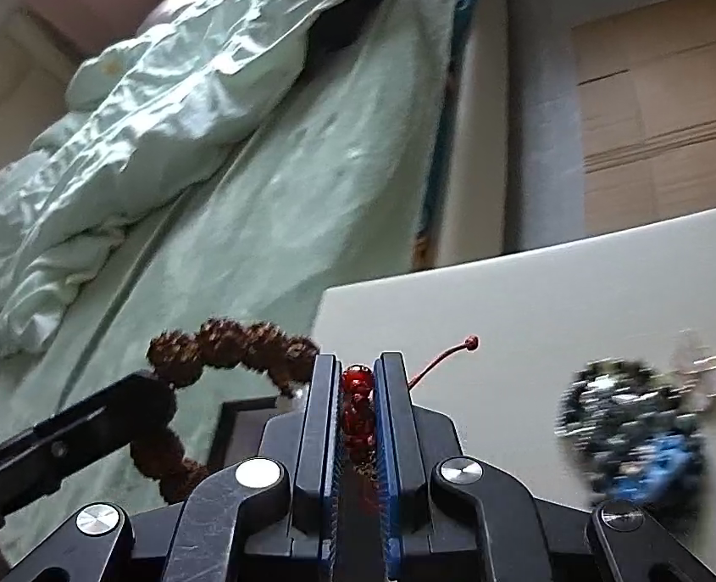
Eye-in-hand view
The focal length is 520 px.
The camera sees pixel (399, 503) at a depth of 77 millimeters.
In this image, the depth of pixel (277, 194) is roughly 554 millimeters.
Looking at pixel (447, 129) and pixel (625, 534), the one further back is pixel (447, 129).
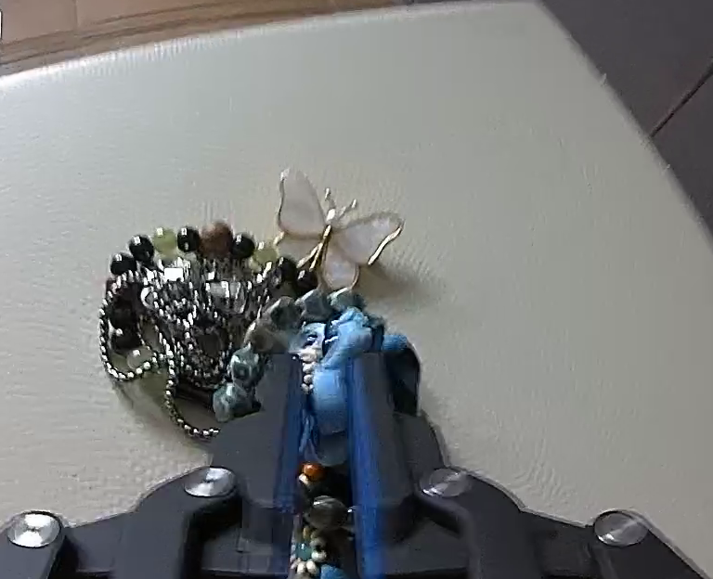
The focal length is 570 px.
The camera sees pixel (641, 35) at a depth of 537 millimeters.
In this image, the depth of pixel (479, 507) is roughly 79 millimeters.
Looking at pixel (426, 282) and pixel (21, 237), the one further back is pixel (426, 282).
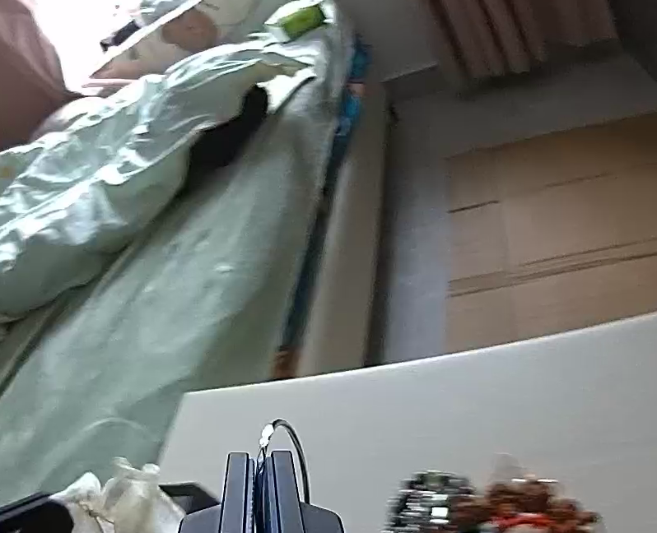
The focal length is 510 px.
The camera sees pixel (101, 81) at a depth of 1699 millimeters.
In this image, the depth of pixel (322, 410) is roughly 328 millimeters.
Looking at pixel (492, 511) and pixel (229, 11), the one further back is pixel (229, 11).
